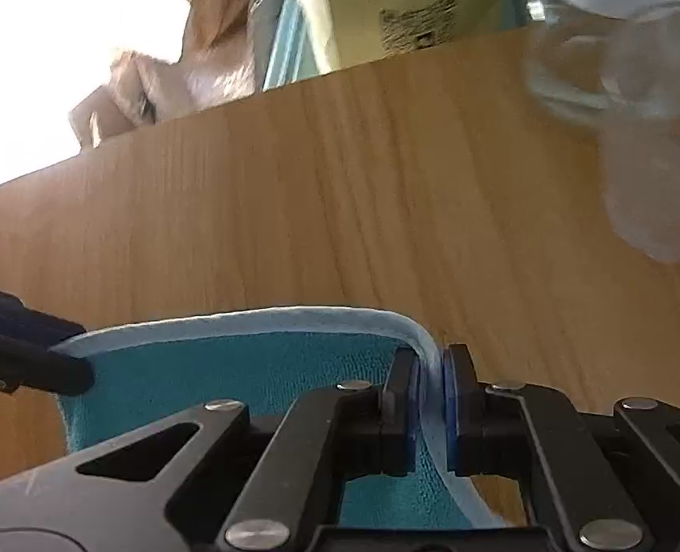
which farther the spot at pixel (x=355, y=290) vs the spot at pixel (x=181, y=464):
spot at pixel (x=355, y=290)
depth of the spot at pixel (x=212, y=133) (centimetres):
35.0
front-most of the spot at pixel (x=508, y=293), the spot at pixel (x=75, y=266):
spot at pixel (x=508, y=293)
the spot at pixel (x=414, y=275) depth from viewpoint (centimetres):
27.8
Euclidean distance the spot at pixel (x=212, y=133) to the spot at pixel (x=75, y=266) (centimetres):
11.6
